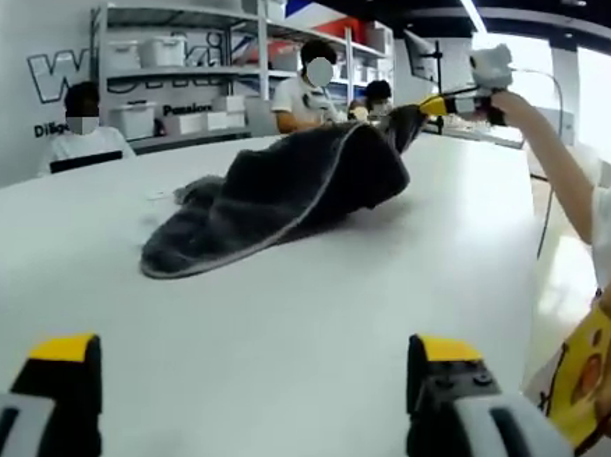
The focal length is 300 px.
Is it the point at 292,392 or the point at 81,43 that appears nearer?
the point at 292,392

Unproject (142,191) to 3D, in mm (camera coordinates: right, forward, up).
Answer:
(-337, 541, 74)

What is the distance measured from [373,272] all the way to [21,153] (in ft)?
8.70

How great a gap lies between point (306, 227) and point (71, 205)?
47.4 centimetres

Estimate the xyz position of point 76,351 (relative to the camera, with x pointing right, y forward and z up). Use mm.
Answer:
(-81, 76, -48)

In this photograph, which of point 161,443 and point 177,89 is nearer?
point 161,443

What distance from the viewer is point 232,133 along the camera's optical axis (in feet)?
8.02

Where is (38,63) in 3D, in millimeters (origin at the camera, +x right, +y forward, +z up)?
(-2122, 1316, 1313)

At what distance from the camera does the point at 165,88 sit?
7.222ft

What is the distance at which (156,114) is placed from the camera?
87.24 inches

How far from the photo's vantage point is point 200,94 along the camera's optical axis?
248.1cm

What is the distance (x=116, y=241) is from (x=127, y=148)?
1.42 meters

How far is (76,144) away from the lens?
1.25m

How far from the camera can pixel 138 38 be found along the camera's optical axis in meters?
1.89

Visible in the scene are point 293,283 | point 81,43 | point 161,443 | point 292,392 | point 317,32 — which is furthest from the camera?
point 317,32

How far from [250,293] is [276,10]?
338.4 cm

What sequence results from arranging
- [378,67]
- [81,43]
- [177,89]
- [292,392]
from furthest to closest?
[378,67], [177,89], [81,43], [292,392]

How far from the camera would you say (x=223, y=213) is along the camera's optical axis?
1.179 ft

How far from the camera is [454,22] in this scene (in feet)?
14.33

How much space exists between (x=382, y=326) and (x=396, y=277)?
0.251 ft

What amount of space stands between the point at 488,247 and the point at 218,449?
37.5 cm

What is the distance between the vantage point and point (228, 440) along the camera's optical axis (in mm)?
125

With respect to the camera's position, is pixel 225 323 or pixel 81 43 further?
pixel 81 43
